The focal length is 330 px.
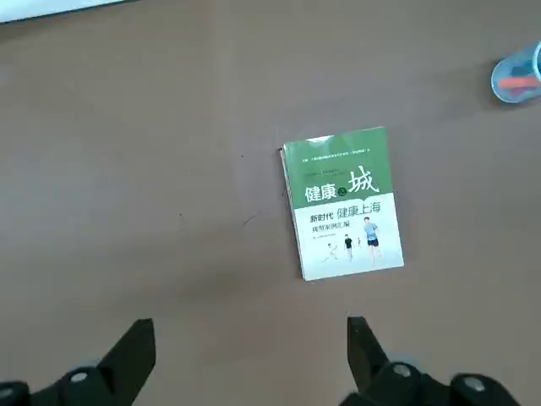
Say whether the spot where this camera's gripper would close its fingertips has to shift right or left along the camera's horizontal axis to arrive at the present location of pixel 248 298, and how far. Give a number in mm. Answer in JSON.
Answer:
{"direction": "left", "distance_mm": 35}

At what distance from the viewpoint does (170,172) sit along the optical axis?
1.957 feet

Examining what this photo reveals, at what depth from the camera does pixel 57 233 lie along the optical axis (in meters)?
0.60

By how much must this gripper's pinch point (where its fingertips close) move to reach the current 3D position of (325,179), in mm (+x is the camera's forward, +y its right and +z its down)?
(399, 100, -96)

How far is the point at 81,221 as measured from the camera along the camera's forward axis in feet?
1.97

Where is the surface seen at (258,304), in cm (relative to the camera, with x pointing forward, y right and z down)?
(61.1, -2.5, 18.6)

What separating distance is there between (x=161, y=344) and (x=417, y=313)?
1.599 ft

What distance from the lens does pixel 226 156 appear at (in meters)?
0.59

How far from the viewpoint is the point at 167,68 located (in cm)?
58.4

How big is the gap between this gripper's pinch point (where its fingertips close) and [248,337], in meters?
0.50

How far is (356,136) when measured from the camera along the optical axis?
548 millimetres

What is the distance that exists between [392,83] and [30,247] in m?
0.73

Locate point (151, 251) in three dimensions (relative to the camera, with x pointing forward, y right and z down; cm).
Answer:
(60.6, -22.2, 8.7)

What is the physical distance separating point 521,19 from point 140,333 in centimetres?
77.3

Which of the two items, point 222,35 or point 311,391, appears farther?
point 311,391

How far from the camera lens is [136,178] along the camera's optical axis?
59.7cm

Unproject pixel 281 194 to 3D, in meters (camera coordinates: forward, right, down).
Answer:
(0.599, 0.019, -0.017)

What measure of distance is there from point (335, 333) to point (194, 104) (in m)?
0.50

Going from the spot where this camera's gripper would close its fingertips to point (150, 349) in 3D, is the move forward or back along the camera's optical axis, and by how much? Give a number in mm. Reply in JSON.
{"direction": "back", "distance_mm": 18}

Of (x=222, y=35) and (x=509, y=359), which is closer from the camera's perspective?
(x=222, y=35)

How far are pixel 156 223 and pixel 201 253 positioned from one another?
3.89 inches

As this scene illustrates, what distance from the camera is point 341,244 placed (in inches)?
22.22

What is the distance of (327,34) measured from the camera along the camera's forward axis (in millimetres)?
582

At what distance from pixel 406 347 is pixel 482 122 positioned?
0.44 m
